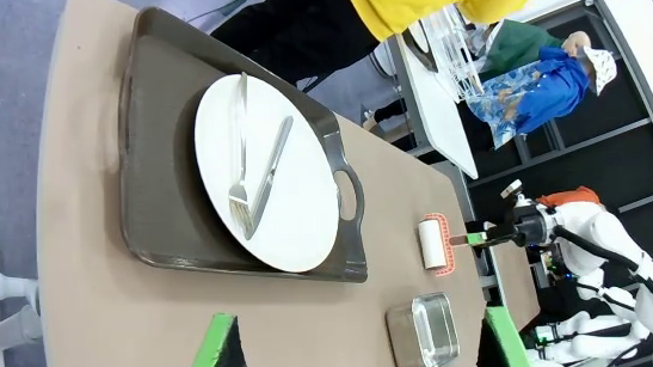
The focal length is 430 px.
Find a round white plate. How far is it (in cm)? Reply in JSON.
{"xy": [293, 239], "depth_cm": 51.9}
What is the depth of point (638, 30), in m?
3.48
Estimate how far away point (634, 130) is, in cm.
363.8
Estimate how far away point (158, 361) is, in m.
0.32
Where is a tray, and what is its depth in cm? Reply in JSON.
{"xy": [173, 230], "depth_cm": 38.5}
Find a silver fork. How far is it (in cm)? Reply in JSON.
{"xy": [238, 194], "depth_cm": 46.2}
